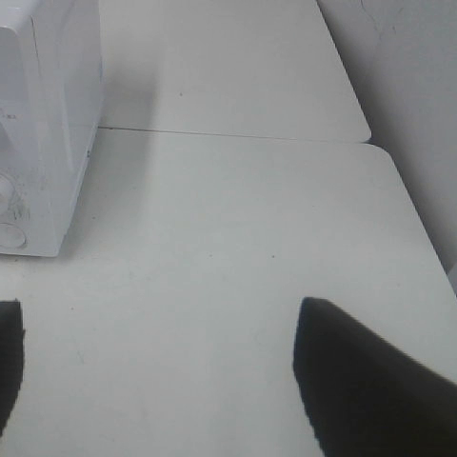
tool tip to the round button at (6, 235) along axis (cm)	31.9
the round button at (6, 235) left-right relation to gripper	left
